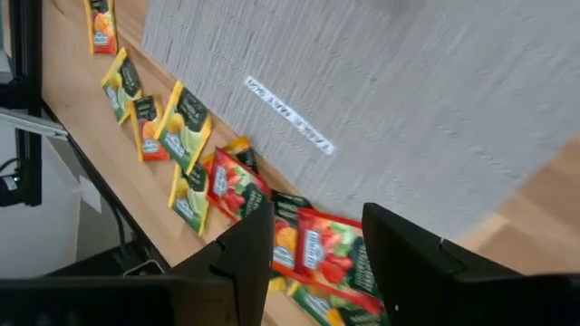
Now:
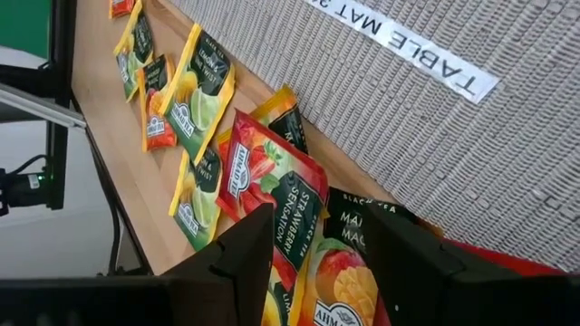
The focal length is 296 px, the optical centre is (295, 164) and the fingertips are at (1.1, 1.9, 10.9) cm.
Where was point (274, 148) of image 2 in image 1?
[240, 169]
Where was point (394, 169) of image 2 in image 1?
[300, 181]
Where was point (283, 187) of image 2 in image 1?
[248, 191]
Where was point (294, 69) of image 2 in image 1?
[248, 124]
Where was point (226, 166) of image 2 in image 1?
[211, 177]
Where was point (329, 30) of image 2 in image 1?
[265, 108]
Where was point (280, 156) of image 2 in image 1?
[244, 174]
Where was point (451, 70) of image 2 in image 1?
[319, 140]
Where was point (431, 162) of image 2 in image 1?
[315, 179]
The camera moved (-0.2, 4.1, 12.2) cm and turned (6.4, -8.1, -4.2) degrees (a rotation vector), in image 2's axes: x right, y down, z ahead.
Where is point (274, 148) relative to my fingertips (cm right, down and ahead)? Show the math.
Match in image 1: (240, 169)
Lens distortion: small
Corrected for the turn = (240, 169) rotated by (-6.4, 8.1, 4.2) degrees = (281, 199)
Parallax in y = 199 − 148 = 51 px
Pixels from centre = 199 − 164 = 35 px
Depth = (focal length × move down − pixels from centre × move ahead) / parallax = (296 × 4.1 − 35 × 12.2) / 51 = (1213.6 − 427) / 51 = 786.6 / 51 = 15.4 cm
Right of the camera = (x − centre x) × depth / focal length = (274 − 295) × 15.4 / 296 = -1.1 cm
Down from the camera = (y − centre y) × depth / focal length = (148 − 164) × 15.4 / 296 = -0.8 cm
From the fingertips = (right, down, depth) − fingertips = (-1.1, -0.8, 15.4) − (1.1, 1.9, 10.9) = (-2.2, -2.7, 4.5) cm
Is that point where the fingertips would close? no
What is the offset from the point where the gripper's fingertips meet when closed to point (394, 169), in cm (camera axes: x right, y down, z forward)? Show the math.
Match in image 1: (300, 181)
Lens distortion: small
Corrected for the turn = (300, 181) rotated by (-6.4, 8.1, 4.2) degrees = (340, 217)
Parallax in x = 340 − 394 = -54 px
Pixels from centre = 340 − 295 = 45 px
Depth = (focal length × move right − pixels from centre × move ahead) / parallax = (296 × (-0.2) − 45 × 12.2) / (-54) = (-59.2 − 549) / (-54) = -608.2 / (-54) = 11.3 cm
Right of the camera = (x − centre x) × depth / focal length = (394 − 295) × 11.3 / 296 = 3.8 cm
Down from the camera = (y − centre y) × depth / focal length = (169 − 164) × 11.3 / 296 = 0.2 cm
From the fingertips = (right, down, depth) − fingertips = (3.8, 0.2, 11.3) − (1.1, 1.9, 10.9) = (2.7, -1.7, 0.4) cm
Is that point where the fingertips would close? maybe
